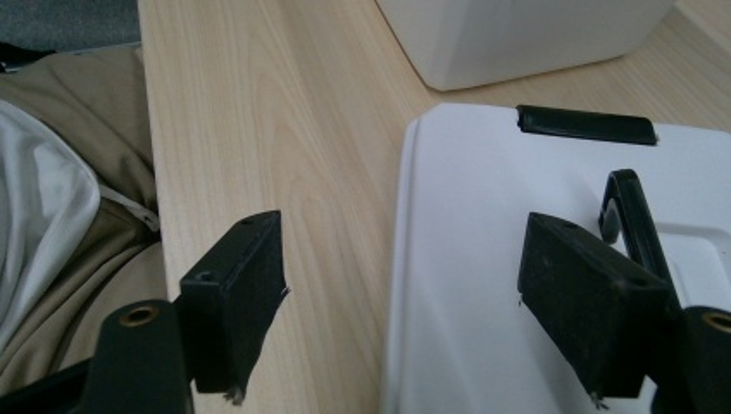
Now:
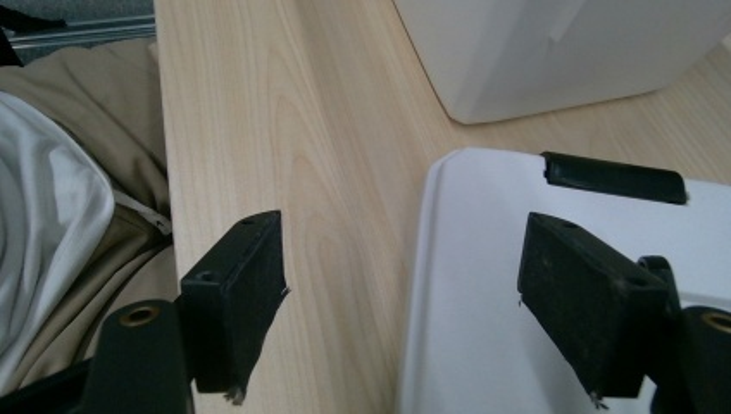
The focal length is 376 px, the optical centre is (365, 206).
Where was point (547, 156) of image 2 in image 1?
[520, 108]
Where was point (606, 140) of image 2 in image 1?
[578, 102]
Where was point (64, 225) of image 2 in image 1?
[49, 217]
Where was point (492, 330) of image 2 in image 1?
[475, 265]
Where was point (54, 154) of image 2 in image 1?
[39, 150]
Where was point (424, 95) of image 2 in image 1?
[401, 69]
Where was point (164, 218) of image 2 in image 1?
[152, 213]
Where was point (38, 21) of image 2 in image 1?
[29, 52]
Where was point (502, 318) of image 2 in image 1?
[484, 253]
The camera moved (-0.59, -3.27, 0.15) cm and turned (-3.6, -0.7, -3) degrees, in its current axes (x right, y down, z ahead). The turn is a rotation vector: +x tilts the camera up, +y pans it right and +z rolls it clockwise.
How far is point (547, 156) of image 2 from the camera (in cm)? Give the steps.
In image 1: (520, 108)
Lens distortion: small
Corrected for the turn = (520, 108) rotated by (3.6, 0.7, 3) degrees = (534, 90)
Disparity in y = 90 − 156 = -66 px
Pixels from centre = 90 − 206 = -116 px
Depth = (focal length × move down − pixels from centre × move ahead) ÷ disparity = (376 × (-3.27) − (-116) × 0.15) ÷ (-66) = (-1229.52 − (-17.4)) ÷ (-66) = -1212.12 ÷ (-66) = 18.4 cm
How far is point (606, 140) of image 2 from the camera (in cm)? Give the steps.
In image 1: (578, 102)
Lens distortion: small
Corrected for the turn = (578, 102) rotated by (3.6, 0.7, 3) degrees = (594, 87)
Disparity in y = 87 − 140 = -53 px
Pixels from centre = 87 − 206 = -119 px
Depth = (focal length × move down − pixels from centre × move ahead) ÷ disparity = (376 × (-3.27) − (-119) × 0.15) ÷ (-53) = (-1229.52 − (-17.85)) ÷ (-53) = -1211.67 ÷ (-53) = 22.9 cm
